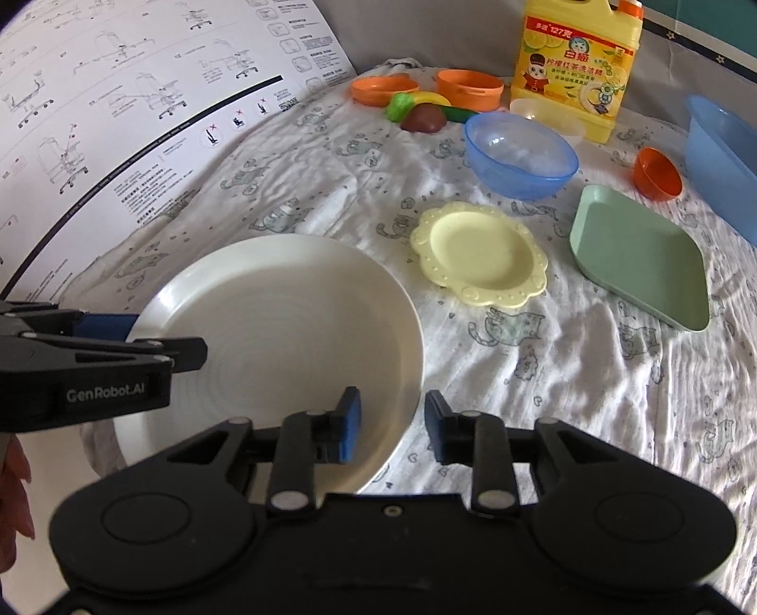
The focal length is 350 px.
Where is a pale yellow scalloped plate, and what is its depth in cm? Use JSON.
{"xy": [474, 250], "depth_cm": 24.0}
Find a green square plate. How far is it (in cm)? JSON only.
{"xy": [627, 248], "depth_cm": 25.0}
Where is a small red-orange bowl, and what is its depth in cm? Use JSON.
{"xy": [372, 92], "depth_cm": 37.9}
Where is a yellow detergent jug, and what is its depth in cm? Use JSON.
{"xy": [579, 48], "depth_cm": 28.1}
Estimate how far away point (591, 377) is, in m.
0.183
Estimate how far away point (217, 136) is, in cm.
36.6
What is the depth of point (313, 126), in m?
0.373
